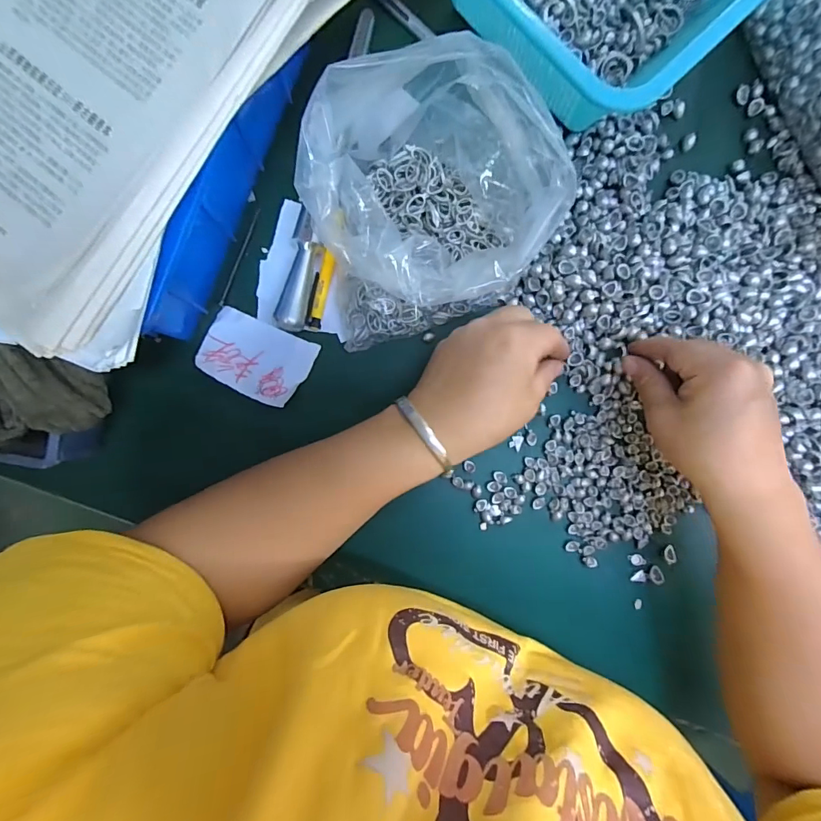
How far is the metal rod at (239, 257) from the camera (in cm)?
32.0
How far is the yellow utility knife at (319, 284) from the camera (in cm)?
32.2
